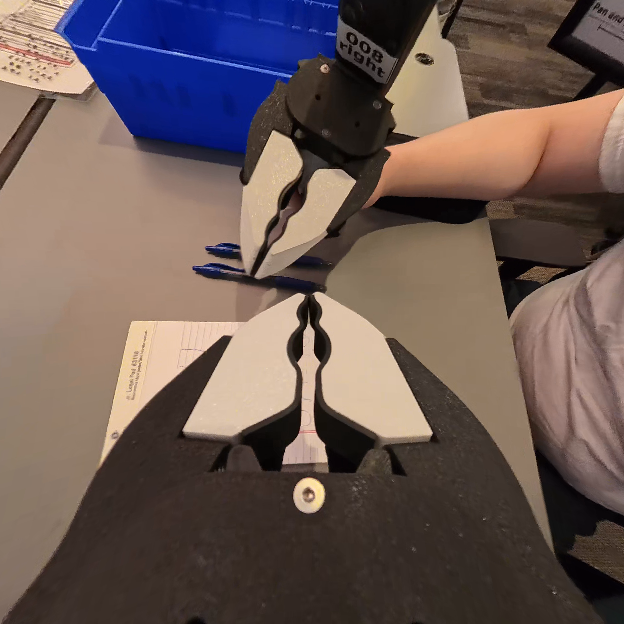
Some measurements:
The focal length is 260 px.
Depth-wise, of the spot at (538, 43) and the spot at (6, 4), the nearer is the spot at (6, 4).
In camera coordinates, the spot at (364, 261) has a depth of 306mm.
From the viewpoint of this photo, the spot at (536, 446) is 373mm away.
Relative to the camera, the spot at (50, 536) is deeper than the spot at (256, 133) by 26mm.
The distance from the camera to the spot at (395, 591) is 39mm.
